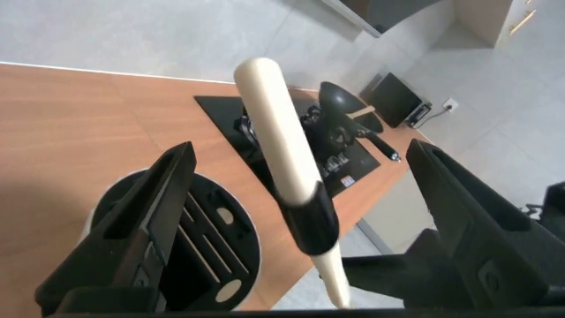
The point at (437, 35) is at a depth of 1.81 m.
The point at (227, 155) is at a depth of 0.67 m.
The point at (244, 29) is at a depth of 0.81 m.
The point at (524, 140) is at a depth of 1.69 m.
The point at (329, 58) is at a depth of 1.23 m.
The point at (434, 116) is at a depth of 1.93 m.
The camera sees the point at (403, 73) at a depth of 1.99 m.
